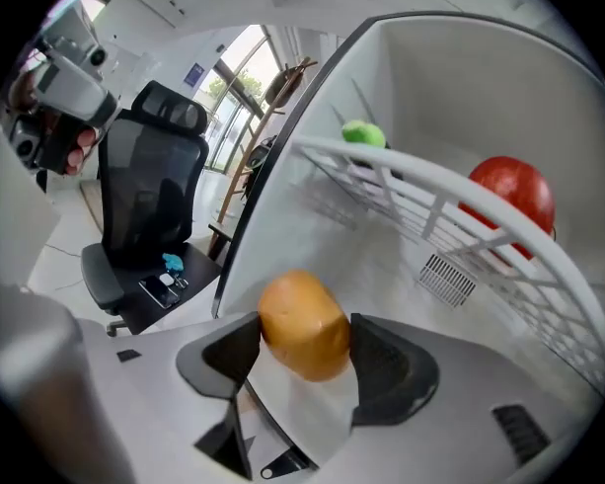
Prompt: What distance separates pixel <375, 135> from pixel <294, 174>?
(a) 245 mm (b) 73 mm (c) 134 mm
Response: b

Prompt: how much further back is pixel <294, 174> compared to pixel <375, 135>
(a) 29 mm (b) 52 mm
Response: b

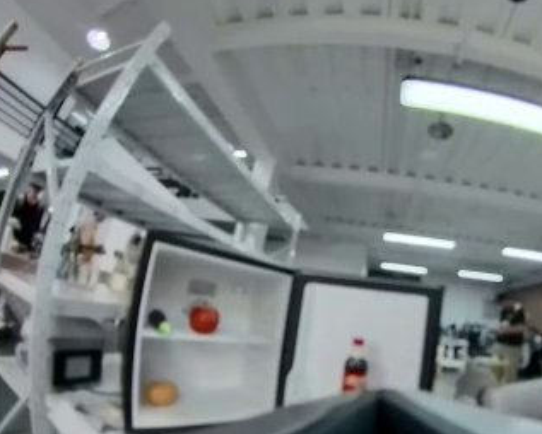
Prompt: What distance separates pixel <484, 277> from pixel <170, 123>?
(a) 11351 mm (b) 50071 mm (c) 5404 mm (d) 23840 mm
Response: c

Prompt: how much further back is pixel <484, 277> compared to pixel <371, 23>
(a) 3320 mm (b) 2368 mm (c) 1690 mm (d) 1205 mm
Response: b

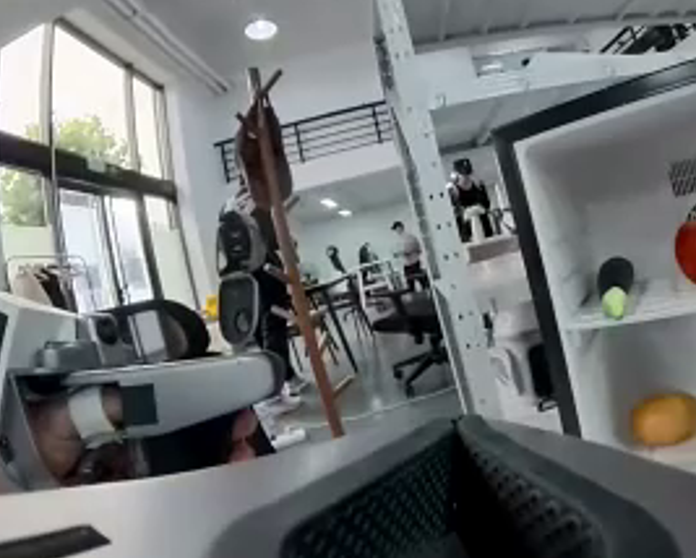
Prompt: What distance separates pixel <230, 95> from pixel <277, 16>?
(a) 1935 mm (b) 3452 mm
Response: a

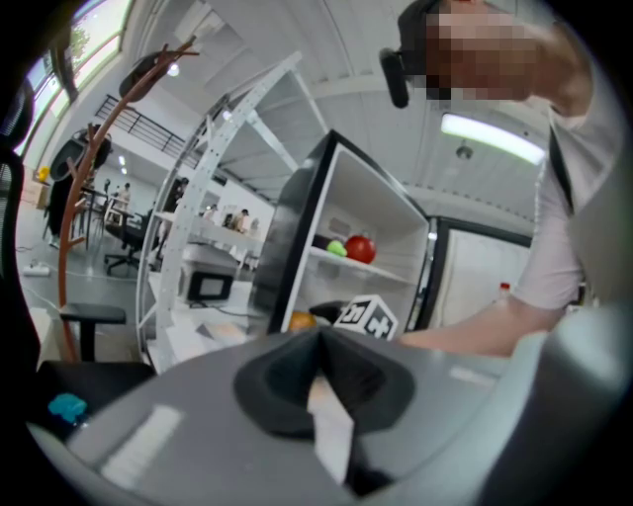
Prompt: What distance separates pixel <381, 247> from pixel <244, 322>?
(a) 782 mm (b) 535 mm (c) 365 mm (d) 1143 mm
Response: b

